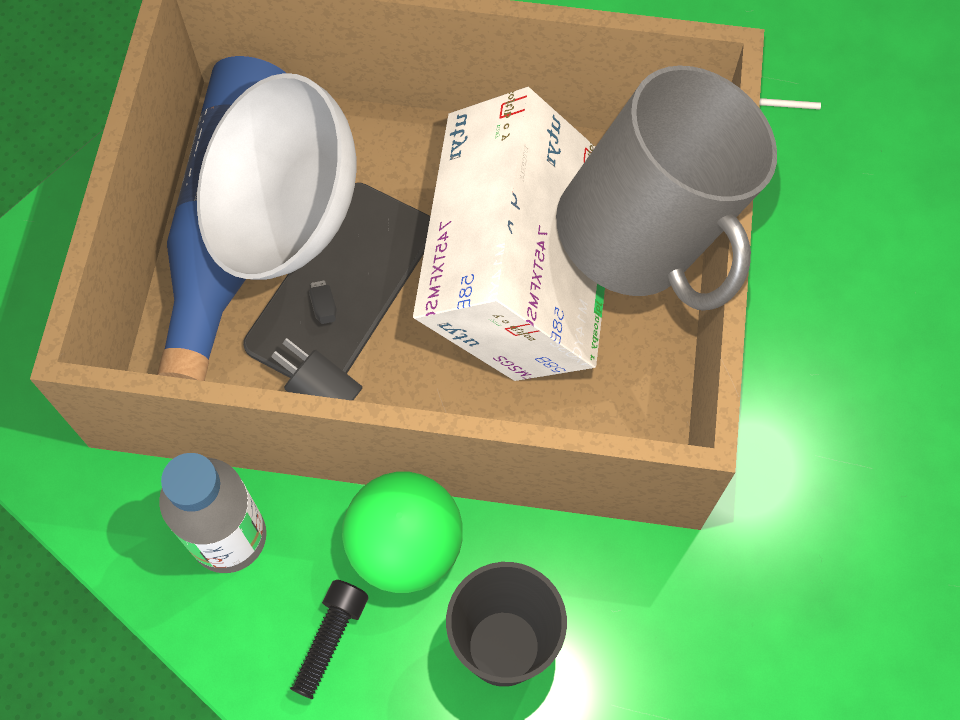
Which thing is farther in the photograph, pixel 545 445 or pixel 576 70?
pixel 576 70

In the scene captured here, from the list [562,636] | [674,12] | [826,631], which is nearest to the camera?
[562,636]

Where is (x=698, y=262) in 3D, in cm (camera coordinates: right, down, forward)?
(15.1, -6.8, 88.6)

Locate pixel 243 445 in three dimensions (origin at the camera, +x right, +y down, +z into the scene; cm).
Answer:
(-14.5, 5.2, 78.5)

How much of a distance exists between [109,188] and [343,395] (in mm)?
191

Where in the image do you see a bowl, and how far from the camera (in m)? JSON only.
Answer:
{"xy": [276, 178], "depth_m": 0.834}

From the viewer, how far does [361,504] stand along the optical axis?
75.6 cm

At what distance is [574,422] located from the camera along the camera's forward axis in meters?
0.840

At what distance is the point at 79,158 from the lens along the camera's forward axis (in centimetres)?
92.1

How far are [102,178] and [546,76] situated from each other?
30.5 centimetres

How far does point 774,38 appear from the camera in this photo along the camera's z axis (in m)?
0.962

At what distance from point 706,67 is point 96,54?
3.655ft

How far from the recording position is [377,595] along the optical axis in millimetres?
799

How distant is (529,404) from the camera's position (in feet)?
2.773

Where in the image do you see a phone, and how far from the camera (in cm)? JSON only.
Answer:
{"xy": [353, 278], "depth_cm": 87.2}

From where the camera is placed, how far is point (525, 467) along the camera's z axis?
748mm

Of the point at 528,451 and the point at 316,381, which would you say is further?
the point at 316,381

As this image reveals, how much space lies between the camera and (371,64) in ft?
2.931

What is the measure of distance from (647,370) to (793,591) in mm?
170
